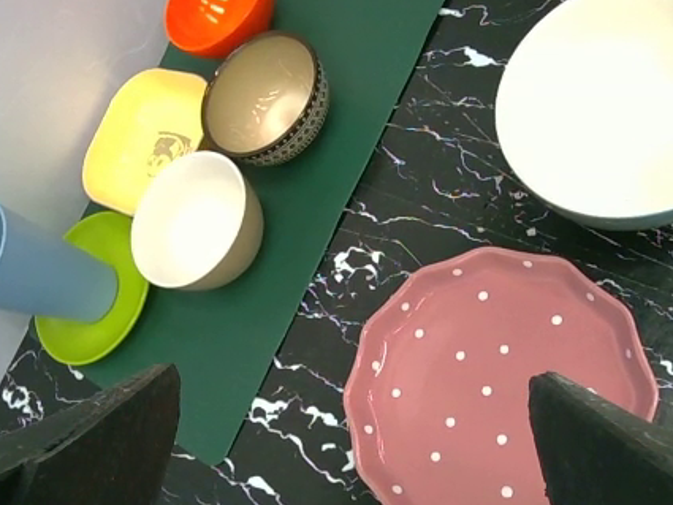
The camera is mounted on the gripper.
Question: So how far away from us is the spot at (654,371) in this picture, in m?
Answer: 0.356 metres.

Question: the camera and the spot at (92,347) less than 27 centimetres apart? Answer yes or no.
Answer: No.

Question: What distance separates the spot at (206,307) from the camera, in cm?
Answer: 53.6 centimetres.

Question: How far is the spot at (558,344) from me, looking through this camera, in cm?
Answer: 37.9 centimetres.

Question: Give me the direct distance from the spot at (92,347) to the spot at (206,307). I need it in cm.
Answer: 12.9 centimetres.

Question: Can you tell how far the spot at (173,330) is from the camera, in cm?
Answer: 54.5 centimetres.

